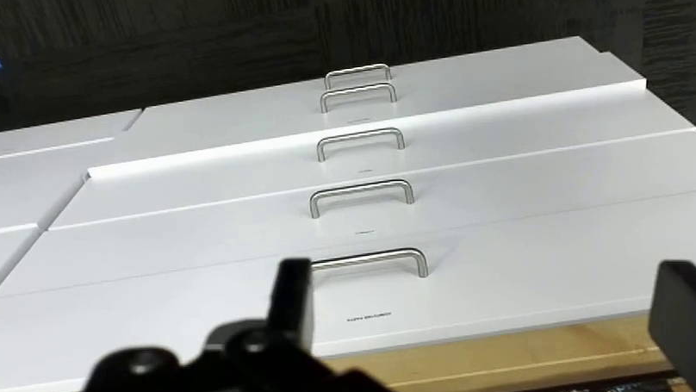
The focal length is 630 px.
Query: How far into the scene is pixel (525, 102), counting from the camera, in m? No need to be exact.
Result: Around 0.85 m.
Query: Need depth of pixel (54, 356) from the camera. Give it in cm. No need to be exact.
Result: Maybe 53 cm.
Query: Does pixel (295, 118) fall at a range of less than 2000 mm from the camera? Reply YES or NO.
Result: YES
